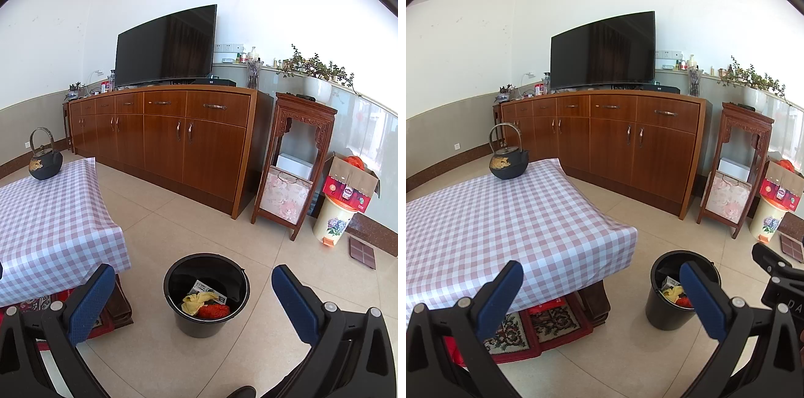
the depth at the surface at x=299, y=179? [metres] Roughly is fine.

0.96

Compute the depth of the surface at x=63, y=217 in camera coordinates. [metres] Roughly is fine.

0.35

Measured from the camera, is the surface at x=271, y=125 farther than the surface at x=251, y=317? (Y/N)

Y

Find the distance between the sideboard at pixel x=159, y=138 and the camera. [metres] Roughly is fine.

1.23

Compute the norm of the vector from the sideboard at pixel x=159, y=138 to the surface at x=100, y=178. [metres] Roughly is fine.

0.73

